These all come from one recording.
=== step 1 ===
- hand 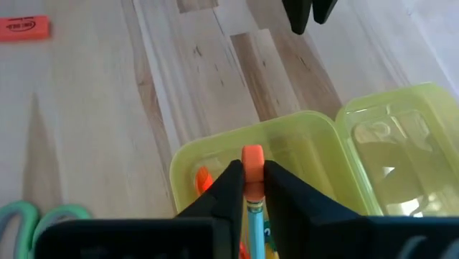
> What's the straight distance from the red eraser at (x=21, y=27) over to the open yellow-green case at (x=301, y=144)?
My estimate is 29.5 centimeters.
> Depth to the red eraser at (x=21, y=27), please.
About 22.4 centimeters.
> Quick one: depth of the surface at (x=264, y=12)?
26.5 centimeters or so.
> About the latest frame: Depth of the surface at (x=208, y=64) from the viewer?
24.0 centimeters, roughly.
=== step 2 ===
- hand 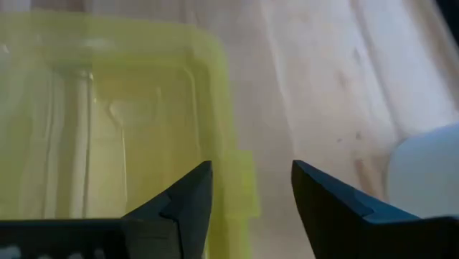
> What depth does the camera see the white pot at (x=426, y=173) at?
14.2 centimeters or so.
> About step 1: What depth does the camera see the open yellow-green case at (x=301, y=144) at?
Around 22.5 centimeters.
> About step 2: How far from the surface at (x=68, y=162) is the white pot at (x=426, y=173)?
About 22.3 centimeters apart.
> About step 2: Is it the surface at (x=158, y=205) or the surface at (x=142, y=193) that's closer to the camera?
The surface at (x=158, y=205) is nearer the lens.
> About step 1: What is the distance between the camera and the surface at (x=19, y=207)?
Looks like 18.6 centimeters.
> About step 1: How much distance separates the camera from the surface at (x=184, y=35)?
Its depth is about 24.7 centimeters.
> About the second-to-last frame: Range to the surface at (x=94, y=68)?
Close to 22.6 centimeters.
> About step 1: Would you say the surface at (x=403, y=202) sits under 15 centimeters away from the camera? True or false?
False
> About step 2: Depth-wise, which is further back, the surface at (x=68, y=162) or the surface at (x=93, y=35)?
Probably the surface at (x=93, y=35).
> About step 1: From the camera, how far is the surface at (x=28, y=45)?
22.6 centimeters, roughly.
